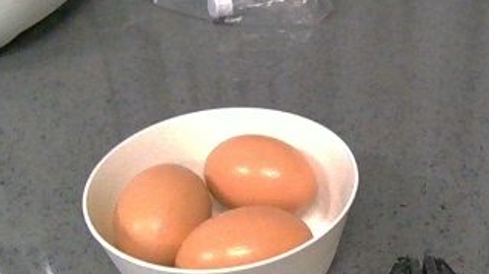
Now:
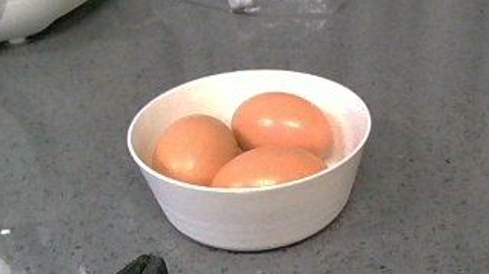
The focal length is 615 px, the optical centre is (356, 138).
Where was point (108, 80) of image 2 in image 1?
[74, 105]
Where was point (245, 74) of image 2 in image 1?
[219, 113]
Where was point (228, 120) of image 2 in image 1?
[199, 169]
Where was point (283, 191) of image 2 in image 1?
[259, 270]
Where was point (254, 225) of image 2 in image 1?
out of view
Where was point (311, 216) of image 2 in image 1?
out of view
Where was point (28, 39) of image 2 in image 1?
out of view
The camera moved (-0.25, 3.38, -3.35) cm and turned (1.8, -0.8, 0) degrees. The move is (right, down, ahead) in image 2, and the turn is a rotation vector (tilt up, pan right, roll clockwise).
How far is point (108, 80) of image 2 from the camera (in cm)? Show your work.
Match in image 1: (74, 105)
Lens distortion: small
Without the rotation = (74, 105) rotated by (-1.8, 0.8, 0) degrees = (85, 124)
Parallax in y = 124 - 80 = 44 px
Pixels from centre = 124 - 138 = -14 px
Depth = (focal length * move down - pixels from centre * move ahead) / parallax = (615 * 3.38 - (-14) * (-3.35)) / 44 = (2078.7 - 46.9) / 44 = 2031.8 / 44 = 46.2 cm
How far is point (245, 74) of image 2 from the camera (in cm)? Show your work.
Match in image 1: (219, 113)
Lens distortion: small
Without the rotation = (219, 113) rotated by (-1.8, 0.8, 0) degrees = (228, 132)
Parallax in y = 132 - 74 = 58 px
Pixels from centre = 132 - 138 = -6 px
Depth = (focal length * move down - pixels from centre * move ahead) / parallax = (615 * 3.38 - (-6) * (-3.35)) / 58 = (2078.7 - 20.1) / 58 = 2058.6 / 58 = 35.5 cm
